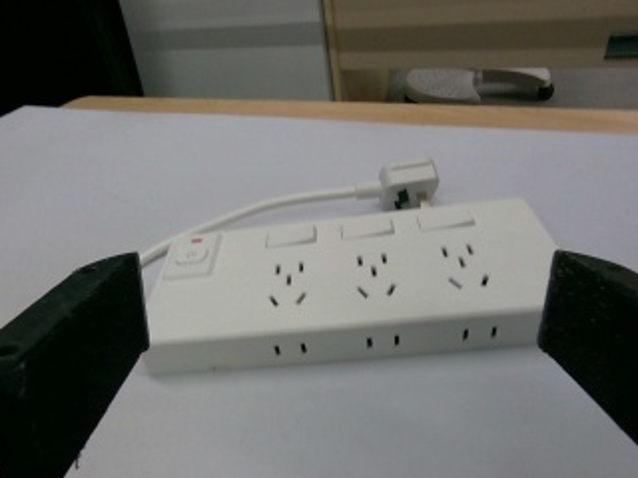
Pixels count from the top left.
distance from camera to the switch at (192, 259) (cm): 25
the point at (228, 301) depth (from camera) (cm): 22
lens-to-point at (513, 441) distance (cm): 17
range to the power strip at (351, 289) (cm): 21
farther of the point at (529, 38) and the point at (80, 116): point at (529, 38)
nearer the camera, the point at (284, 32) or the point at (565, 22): point at (565, 22)
